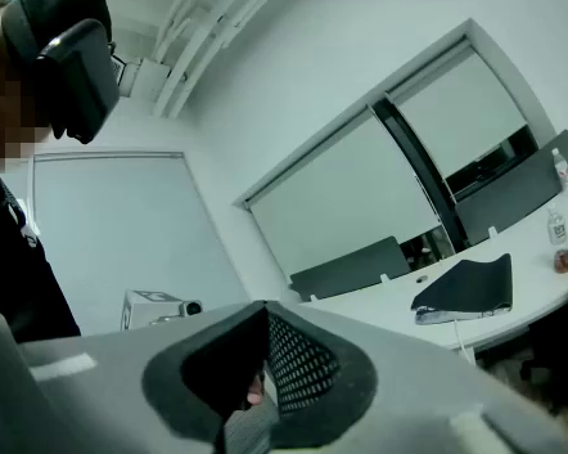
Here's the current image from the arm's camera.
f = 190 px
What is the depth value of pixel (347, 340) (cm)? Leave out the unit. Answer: 7.4
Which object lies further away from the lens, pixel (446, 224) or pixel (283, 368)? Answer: pixel (446, 224)
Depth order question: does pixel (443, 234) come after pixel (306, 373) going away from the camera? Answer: yes
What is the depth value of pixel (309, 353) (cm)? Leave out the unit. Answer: 7.6
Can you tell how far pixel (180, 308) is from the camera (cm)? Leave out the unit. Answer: 20.0
